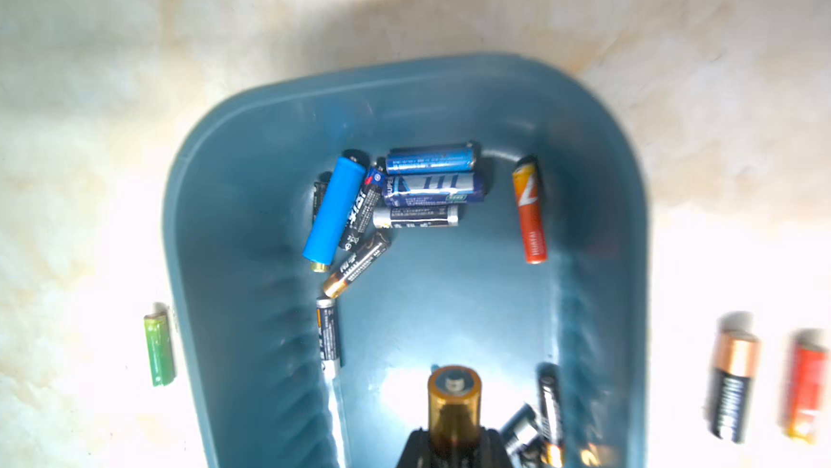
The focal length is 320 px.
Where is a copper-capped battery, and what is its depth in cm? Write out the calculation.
Pixel: (738, 344)
Opposite edges: (727, 440), (739, 331)
Apparent size = √((739 - 727)² + (440 - 331)²) = 110 px
Real size ≈ 4.9 cm
Depth = focal length · real size / apparent size = 320 · 4.9 / 110 = 14.3 cm
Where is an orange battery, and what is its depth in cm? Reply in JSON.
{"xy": [524, 172], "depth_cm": 14.3}
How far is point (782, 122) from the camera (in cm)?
13.6
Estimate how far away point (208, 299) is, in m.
0.124
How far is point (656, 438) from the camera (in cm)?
16.7
